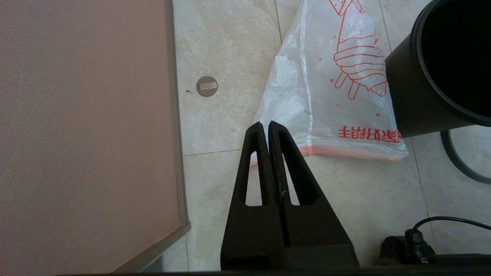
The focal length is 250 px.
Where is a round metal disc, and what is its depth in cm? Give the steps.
Pixel: (207, 85)
Endpoints: (196, 86), (217, 86)
Apparent span = 217 - 196 = 21 px
True span ~ 5.8 cm
Distance = focal length * true span / apparent span = 250 * 5.8 / 21 = 69.0 cm
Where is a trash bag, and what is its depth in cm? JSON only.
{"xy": [326, 97], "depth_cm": 57.3}
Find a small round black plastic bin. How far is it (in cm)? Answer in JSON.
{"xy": [432, 104], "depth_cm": 41.0}
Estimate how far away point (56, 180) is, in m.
0.255
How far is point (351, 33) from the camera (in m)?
0.506
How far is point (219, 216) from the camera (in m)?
0.626
